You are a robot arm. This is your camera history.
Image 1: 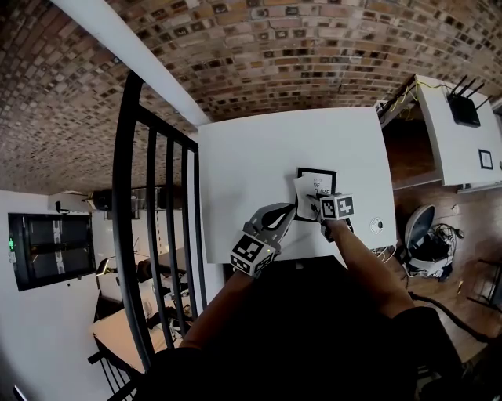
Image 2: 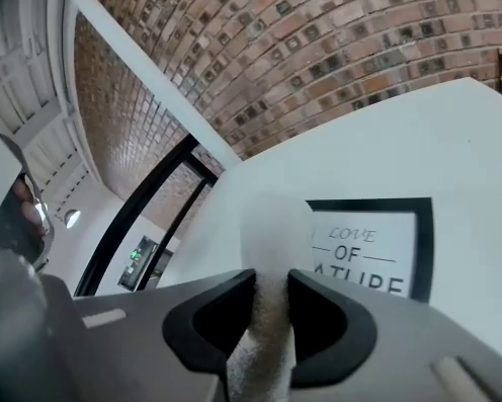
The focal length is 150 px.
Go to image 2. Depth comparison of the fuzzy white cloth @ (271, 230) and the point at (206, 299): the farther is the fuzzy white cloth @ (271, 230).
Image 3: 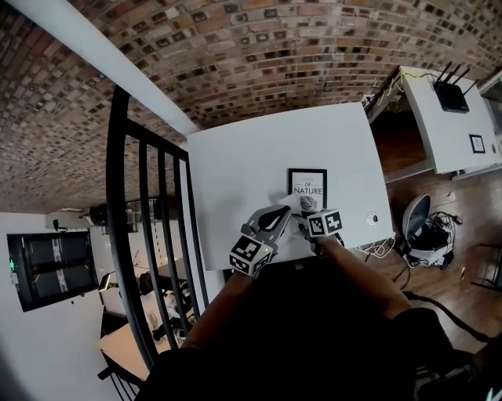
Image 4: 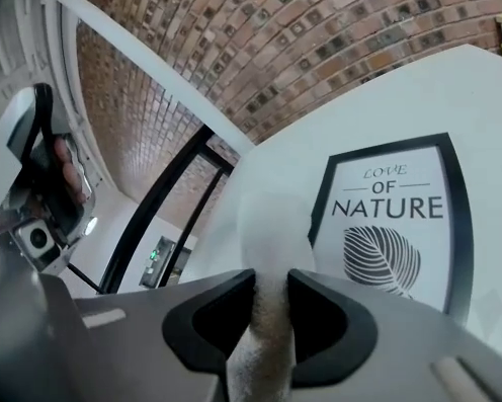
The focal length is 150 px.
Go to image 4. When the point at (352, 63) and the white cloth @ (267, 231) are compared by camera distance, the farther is the point at (352, 63).
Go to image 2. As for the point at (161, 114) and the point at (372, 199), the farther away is the point at (161, 114).
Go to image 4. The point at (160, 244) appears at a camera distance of 160.6 in.
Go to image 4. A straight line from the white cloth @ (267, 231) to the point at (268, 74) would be 27.2 in long.
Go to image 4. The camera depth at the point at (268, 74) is 20.7 in.
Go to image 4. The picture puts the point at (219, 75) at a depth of 23.6 in.
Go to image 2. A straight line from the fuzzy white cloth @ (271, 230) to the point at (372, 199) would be 4.9 in long.
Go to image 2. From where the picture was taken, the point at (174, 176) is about 55.2 in away.
